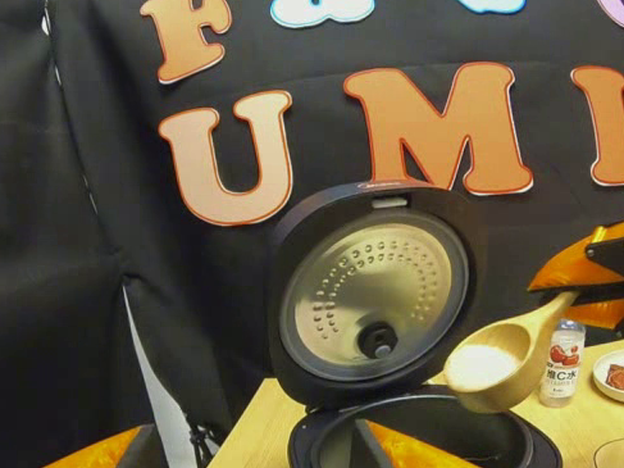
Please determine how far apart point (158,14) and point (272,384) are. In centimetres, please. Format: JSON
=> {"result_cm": 103.9}
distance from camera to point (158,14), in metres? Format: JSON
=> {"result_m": 0.846}
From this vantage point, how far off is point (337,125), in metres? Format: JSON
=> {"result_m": 0.816}
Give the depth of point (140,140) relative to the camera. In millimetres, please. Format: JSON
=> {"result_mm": 927}
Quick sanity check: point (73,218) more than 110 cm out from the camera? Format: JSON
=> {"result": false}
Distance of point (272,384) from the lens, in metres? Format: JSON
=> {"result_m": 0.811}
